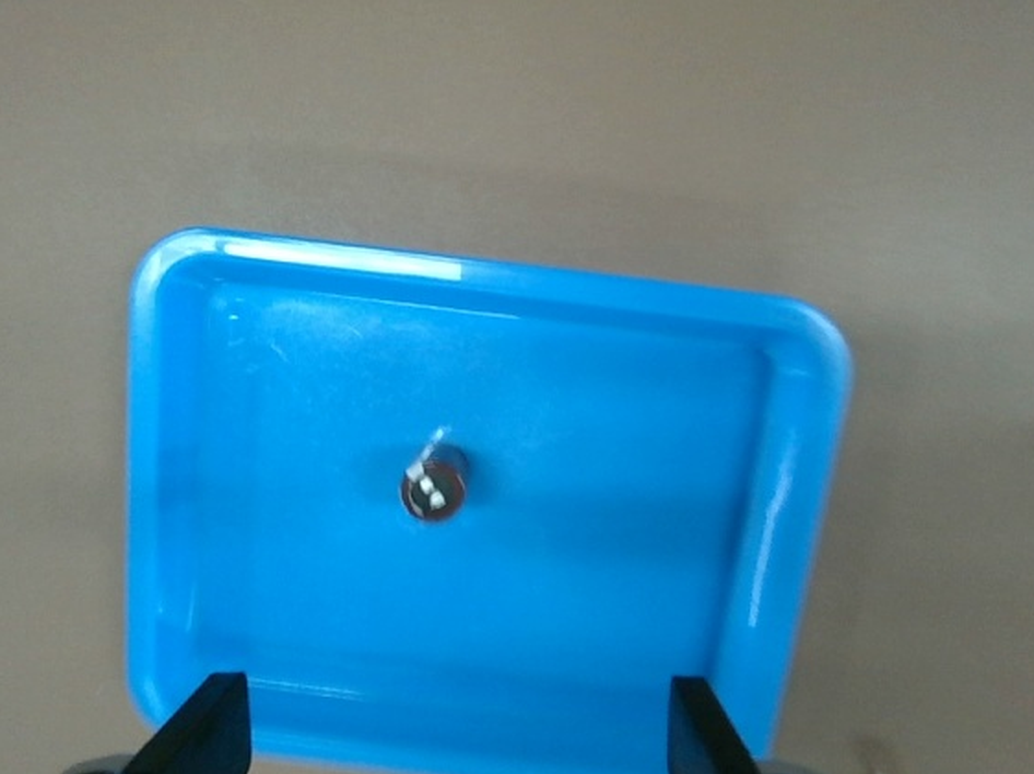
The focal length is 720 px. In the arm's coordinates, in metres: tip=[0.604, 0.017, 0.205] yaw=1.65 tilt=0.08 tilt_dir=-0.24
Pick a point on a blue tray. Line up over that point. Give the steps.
Blue tray: at (642, 424)
Where the gripper would land: (494, 500)
Offset right in the image ≈ 0.075 m
Offset up in the image ≈ 0.038 m
Image right, in the arm's axes = (cos(yaw), sin(yaw)) = (cos(1.65), sin(1.65)) = (-0.079, 0.997)
Image up, in the arm's axes = (-sin(yaw), cos(yaw)) = (-0.997, -0.079)
Move = offset right * image right + offset up * image up = 0.075 * (-0.079, 0.997) + 0.038 * (-0.997, -0.079) = (-0.044, 0.072) m
Goal = tip + move = (0.604, 0.017) + (-0.044, 0.072) = (0.560, 0.089) m
Length of the move = sqrt((-0.044)^2 + 0.072^2) = 0.084 m
Lined up already (within 0.02 m)? 0.084 >= 0.02, so no
